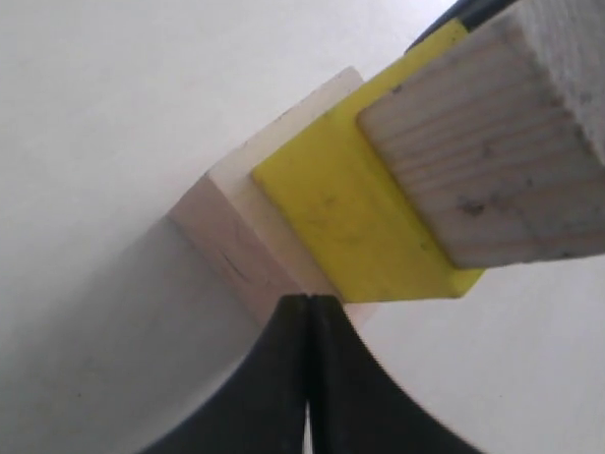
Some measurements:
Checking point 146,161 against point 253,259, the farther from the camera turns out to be point 146,161.
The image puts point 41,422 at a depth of 20.7cm.
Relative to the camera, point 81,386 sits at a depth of 21.4cm.
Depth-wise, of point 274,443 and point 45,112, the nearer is point 274,443.
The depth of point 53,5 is 23.1cm.
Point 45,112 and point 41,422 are 13.0cm apart.
